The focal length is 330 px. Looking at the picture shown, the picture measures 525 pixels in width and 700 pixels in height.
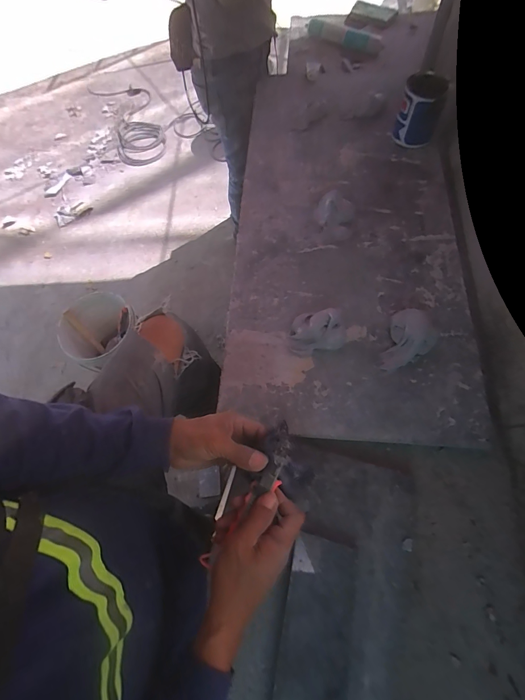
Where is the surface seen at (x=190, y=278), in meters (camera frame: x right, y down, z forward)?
(-0.368, -0.368, 1.667)

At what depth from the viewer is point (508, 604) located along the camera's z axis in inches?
19.68

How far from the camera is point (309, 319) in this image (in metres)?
0.64

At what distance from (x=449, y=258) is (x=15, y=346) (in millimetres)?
1890

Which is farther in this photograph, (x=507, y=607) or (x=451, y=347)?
(x=451, y=347)

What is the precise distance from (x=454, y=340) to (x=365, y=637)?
52.7 centimetres

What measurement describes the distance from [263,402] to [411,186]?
65.0 cm

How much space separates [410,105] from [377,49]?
0.47 metres

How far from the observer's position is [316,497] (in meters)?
0.56

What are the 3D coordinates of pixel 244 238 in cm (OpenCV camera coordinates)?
(-4.1, -25.8, 75.3)

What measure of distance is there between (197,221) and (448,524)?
5.798ft

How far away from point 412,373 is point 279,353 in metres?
0.26

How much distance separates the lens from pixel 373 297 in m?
0.68

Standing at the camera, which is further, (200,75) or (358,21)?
(358,21)

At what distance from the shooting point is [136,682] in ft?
1.03

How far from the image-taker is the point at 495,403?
0.60 meters

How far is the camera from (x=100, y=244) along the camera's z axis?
1.83 metres

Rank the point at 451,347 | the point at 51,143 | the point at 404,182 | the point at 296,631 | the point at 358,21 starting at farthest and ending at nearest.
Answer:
the point at 51,143 > the point at 358,21 > the point at 404,182 > the point at 451,347 > the point at 296,631

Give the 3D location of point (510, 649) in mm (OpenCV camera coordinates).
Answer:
(372, 449, 488)

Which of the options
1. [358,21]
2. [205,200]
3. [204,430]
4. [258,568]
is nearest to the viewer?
[258,568]

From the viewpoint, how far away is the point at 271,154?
2.764 ft

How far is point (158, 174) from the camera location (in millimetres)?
2030

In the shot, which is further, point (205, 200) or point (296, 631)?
point (205, 200)
